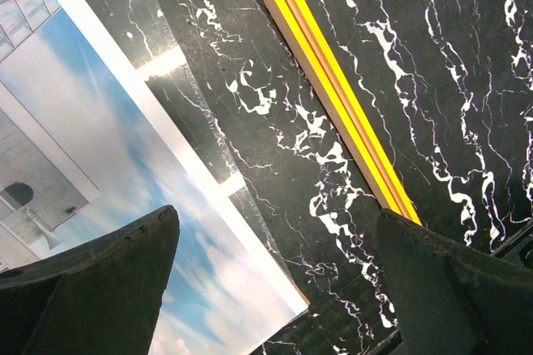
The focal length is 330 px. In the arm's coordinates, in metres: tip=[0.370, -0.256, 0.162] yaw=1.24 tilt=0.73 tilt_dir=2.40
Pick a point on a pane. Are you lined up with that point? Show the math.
Pane: at (10, 15)
Spot straight below the gripper: (221, 160)
Error right in the image ≈ -0.132 m
Error up in the image ≈ 0.103 m
Image right, in the arm's axes = (cos(yaw), sin(yaw)) = (cos(1.24), sin(1.24)) = (0.325, 0.946)
Image up, in the arm's axes = (-sin(yaw), cos(yaw)) = (-0.946, 0.325)
Move = error right · image right + error up · image up = -0.132 · (0.325, 0.946) + 0.103 · (-0.946, 0.325) = (-0.140, -0.091) m
New position = tip + move = (0.370, -0.256) + (-0.140, -0.091) = (0.230, -0.347) m
Distance to move = √((-0.140)² + (-0.091)²) = 0.167 m
Lined up (within 0.02 m)? 0.167 ≥ 0.02, so no
